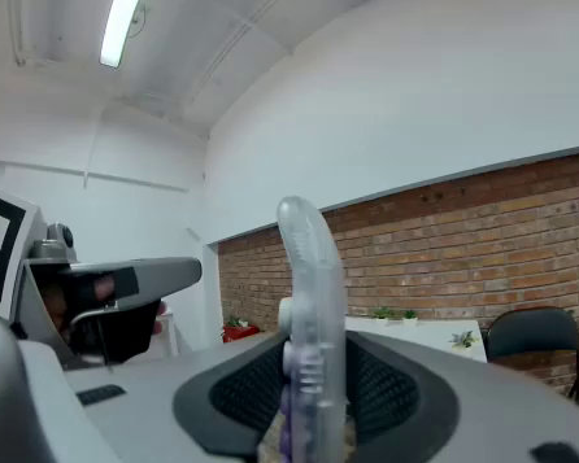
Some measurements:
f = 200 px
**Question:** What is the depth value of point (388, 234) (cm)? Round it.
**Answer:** 97 cm

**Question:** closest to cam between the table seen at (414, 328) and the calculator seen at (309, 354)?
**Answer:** The calculator

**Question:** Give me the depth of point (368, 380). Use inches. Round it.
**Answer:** 3 in

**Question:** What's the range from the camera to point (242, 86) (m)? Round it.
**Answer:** 1.93 m

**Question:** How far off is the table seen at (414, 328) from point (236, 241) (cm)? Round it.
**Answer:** 181 cm

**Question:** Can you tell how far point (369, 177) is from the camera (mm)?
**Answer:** 924 mm

